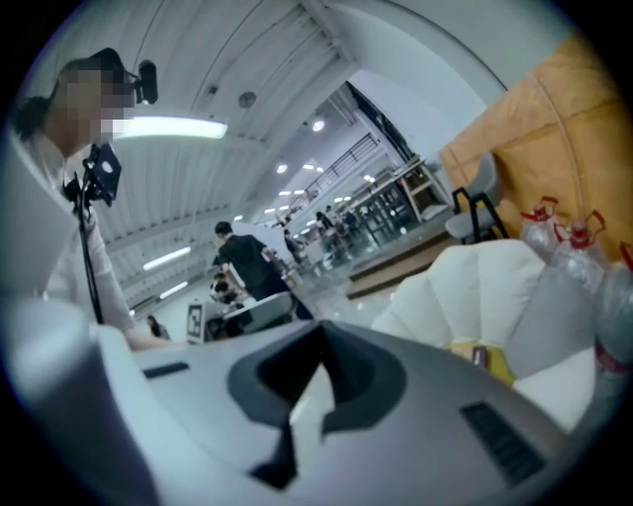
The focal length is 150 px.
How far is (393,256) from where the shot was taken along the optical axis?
1670 millimetres

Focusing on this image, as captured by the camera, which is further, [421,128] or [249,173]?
[249,173]

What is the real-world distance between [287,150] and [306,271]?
17.155ft

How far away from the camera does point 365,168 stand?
625.7 cm

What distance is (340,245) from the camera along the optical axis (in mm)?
3421

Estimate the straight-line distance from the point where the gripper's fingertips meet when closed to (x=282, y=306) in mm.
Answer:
70

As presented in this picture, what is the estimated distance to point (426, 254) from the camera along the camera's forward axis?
138.3 centimetres

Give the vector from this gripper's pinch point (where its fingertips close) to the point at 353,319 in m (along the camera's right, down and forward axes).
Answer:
(0.345, 0.654, 1.297)

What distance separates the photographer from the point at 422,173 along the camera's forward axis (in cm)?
177.3

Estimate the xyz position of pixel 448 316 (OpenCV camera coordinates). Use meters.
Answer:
(0.490, 0.257, 0.437)

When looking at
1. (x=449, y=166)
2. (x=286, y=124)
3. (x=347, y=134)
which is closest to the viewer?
(x=449, y=166)

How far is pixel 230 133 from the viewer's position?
5.022 feet

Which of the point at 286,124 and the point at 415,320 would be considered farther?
the point at 286,124

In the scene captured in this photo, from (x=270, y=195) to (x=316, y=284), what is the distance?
4.551 meters

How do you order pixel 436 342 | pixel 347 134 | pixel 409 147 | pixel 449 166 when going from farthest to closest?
pixel 347 134, pixel 409 147, pixel 449 166, pixel 436 342

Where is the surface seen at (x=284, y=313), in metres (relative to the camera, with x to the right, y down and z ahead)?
(-0.042, 0.075, 0.165)

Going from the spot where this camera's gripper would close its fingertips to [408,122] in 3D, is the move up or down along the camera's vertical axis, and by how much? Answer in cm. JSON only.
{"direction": "up", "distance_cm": 177.8}

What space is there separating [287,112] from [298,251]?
2.868 metres

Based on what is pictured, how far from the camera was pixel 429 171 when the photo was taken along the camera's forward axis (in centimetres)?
154.1

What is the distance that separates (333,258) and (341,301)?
1.446 m

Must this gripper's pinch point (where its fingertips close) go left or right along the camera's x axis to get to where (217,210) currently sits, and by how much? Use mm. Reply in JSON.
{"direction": "left", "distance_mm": 2211}

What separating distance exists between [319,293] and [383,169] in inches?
247.14

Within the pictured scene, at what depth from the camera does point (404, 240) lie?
175.7 cm

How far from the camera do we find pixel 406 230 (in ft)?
6.185

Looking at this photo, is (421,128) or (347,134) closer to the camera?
(421,128)

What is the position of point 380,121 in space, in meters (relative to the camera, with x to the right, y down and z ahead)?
(1.745, -3.730, 3.360)

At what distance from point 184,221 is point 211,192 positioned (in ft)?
2.536
